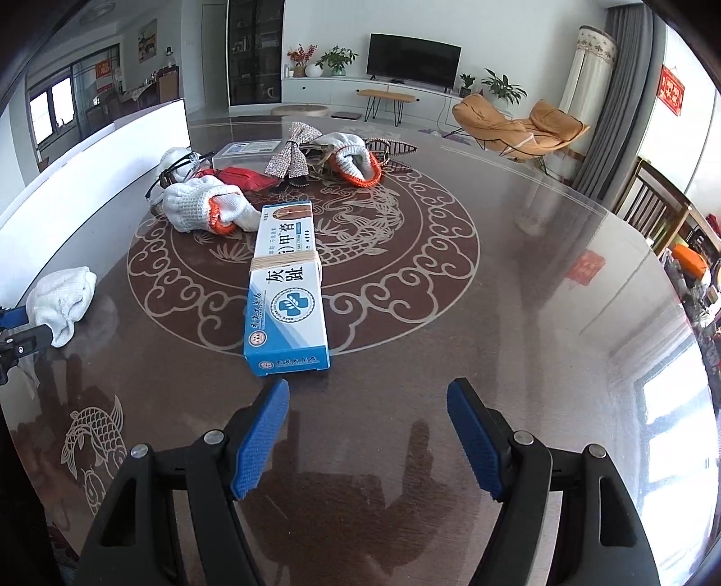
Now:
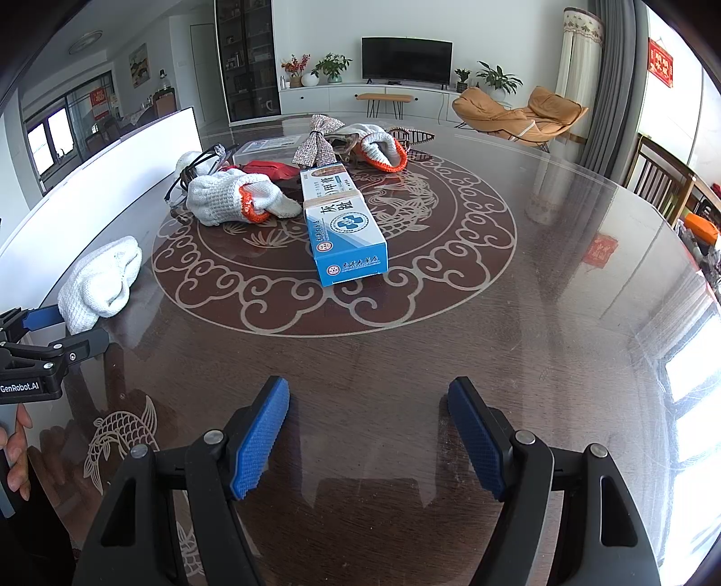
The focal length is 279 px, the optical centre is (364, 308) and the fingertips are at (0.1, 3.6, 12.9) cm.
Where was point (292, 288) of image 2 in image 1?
[244, 307]
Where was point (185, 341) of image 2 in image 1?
[150, 348]
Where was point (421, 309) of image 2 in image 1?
[360, 338]
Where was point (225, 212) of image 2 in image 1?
[194, 222]
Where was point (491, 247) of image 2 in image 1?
[447, 277]
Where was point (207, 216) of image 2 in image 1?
[178, 223]
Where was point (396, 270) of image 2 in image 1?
[344, 297]
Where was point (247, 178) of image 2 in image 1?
[217, 189]
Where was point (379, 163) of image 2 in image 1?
[351, 177]
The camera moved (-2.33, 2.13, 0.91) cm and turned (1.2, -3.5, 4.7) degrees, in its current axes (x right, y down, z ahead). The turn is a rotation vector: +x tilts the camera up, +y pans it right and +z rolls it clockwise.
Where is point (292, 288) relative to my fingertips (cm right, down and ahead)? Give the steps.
Match in image 1: (244, 307)
Lens distortion: small
Corrected for the turn = (244, 307) rotated by (-1.2, 3.5, -4.7) degrees = (264, 322)
Disparity in y = 322 - 288 = 34 px
Pixels from centre = 322 - 308 = 14 px
Depth = (focal length * move down - pixels from centre * move ahead) / disparity = (279 * 2.13 - 14 * 0.91) / 34 = (594.27 - 12.74) / 34 = 581.53 / 34 = 17.1 cm
Right of the camera = (x - centre x) * depth / focal length = (292 - 364) * 17.1 / 279 = -4.4 cm
Down from the camera = (y - centre y) * depth / focal length = (288 - 308) * 17.1 / 279 = -1.2 cm
From the fingertips = (right, down, depth) - fingertips = (-4.4, -1.2, 17.1) - (0.1, 3.6, 12.9) = (-4.5, -4.8, 4.2) cm
Between the fingers? no
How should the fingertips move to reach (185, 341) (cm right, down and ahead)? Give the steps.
Match in image 1: (150, 348)
Lens distortion: too large to triangulate
Estimated depth: about 14.3 cm
Right of the camera: about -10.9 cm
Down from the camera: about 2.0 cm
From the fingertips = (right, down, depth) - fingertips = (-10.9, 2.0, 14.3) - (0.1, 3.6, 12.9) = (-11.0, -1.6, 1.4) cm
Between the fingers? no
